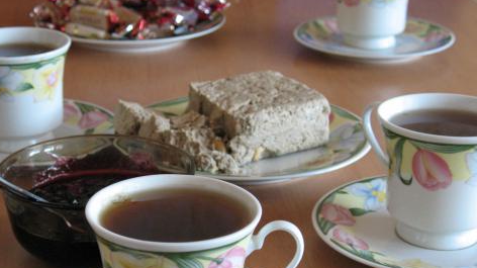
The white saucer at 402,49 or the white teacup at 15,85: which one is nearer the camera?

white teacup

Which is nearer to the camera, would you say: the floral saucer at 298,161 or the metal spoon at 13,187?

metal spoon

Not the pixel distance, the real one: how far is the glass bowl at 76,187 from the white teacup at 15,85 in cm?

14.3

